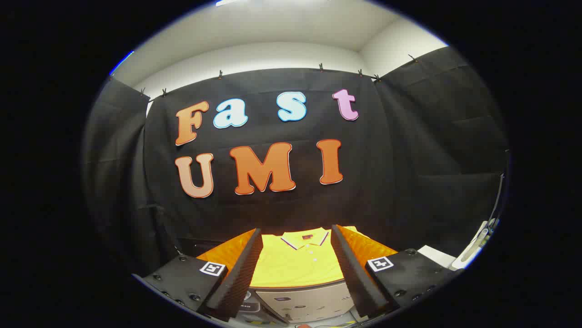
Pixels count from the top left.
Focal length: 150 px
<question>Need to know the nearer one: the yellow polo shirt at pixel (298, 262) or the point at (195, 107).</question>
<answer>The yellow polo shirt at pixel (298, 262)</answer>
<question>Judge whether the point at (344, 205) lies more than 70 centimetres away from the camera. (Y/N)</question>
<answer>Y</answer>
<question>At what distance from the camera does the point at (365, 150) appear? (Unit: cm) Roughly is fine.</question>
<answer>102 centimetres</answer>
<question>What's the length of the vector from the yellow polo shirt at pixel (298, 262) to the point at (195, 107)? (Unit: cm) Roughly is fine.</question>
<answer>121 centimetres</answer>
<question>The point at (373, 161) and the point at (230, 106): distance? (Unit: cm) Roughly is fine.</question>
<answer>113 centimetres</answer>
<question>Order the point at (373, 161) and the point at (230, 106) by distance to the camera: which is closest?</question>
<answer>The point at (230, 106)</answer>
